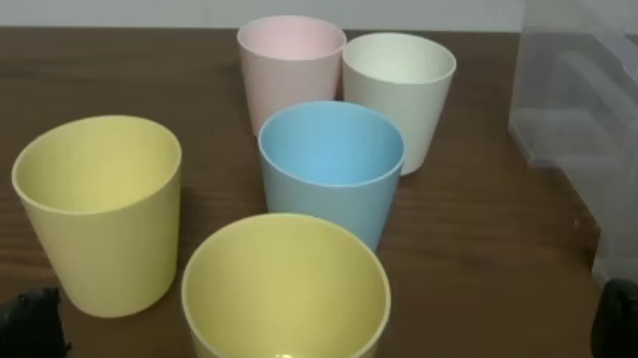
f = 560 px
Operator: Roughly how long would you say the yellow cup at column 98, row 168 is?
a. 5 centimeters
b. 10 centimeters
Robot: b
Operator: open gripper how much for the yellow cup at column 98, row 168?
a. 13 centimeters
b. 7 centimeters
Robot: b
